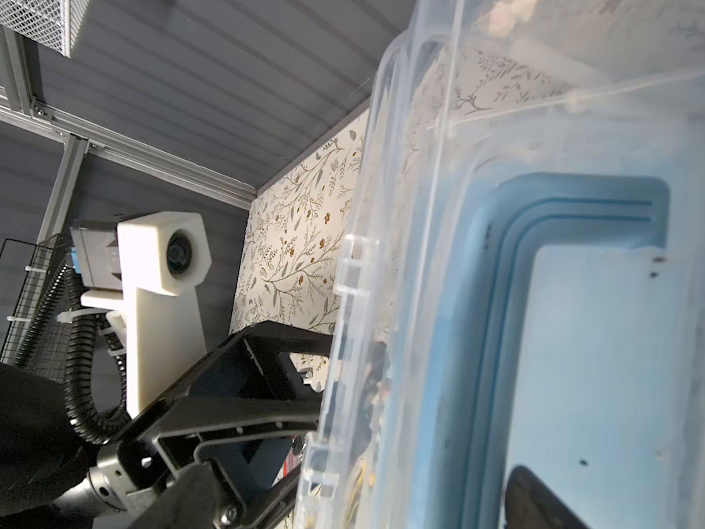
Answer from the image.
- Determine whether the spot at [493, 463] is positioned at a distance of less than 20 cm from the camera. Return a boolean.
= True
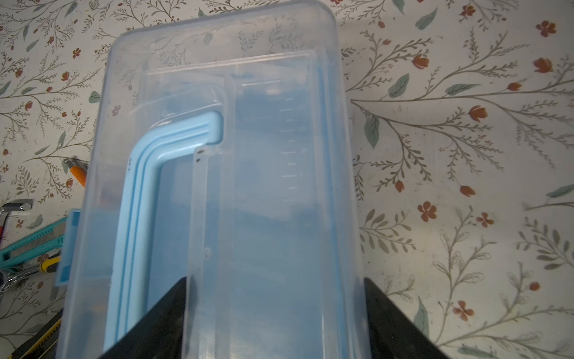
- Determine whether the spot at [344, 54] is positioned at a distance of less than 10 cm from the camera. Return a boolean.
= False
